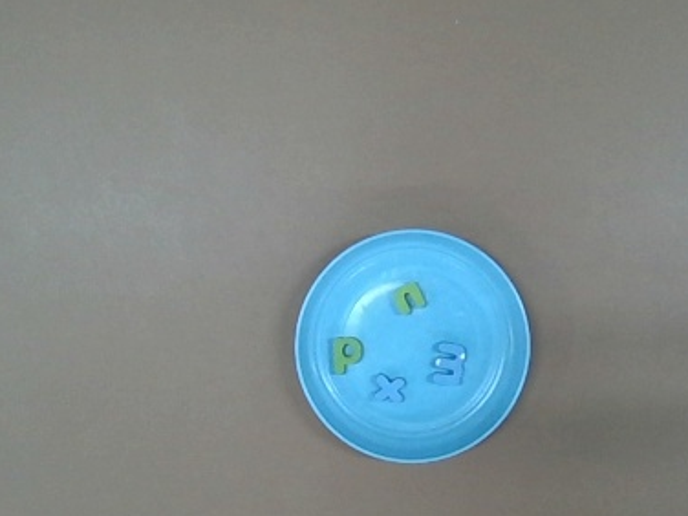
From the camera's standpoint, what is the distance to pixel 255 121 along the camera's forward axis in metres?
0.63

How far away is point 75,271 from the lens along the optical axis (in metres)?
0.63

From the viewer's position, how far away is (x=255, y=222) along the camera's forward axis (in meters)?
0.63

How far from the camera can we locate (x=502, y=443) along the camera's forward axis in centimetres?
61.7

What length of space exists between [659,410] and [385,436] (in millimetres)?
249

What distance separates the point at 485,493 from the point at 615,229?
26.2 cm

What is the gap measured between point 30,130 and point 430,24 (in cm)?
35.5

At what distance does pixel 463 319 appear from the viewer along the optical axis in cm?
61.3

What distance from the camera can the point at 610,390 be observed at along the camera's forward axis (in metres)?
0.61

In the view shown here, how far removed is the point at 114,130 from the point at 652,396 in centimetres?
52.7

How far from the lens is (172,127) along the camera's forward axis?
2.069 feet

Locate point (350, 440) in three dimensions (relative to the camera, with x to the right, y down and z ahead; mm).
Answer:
(6, 157, 601)

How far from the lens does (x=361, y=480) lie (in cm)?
62.3

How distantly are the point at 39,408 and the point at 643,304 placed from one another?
1.781ft

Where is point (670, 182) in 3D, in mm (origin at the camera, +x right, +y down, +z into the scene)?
(289, -67, 612)

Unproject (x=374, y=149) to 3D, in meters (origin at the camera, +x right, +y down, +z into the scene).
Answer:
(0.027, -0.093, 0.623)

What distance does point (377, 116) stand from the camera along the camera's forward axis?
0.62 metres

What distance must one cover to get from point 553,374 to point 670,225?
0.17 metres
